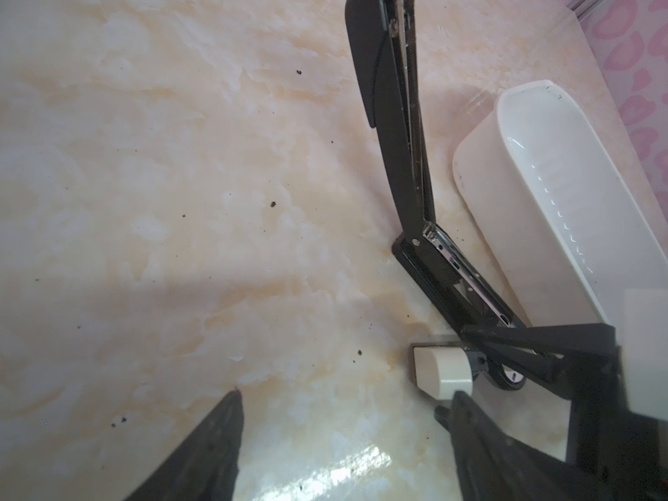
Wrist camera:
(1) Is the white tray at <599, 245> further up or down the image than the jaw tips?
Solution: The white tray at <599, 245> is further up in the image.
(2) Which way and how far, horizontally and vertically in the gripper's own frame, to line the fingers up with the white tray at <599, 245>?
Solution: You'd move 289 millimeters right and 59 millimeters down.
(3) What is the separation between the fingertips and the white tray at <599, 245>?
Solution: Around 368 millimeters, I'd say.
